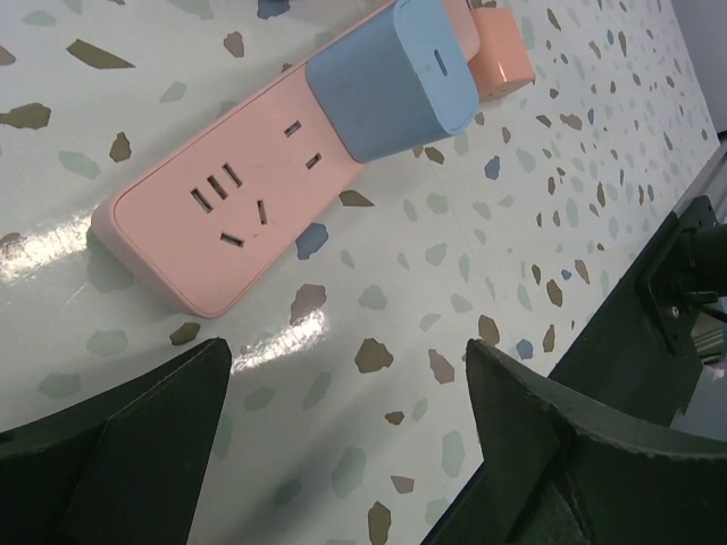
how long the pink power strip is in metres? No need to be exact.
0.08
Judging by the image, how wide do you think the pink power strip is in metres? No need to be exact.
0.04
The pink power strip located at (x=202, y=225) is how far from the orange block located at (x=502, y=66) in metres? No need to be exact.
0.18
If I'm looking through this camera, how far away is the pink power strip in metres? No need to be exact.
0.13
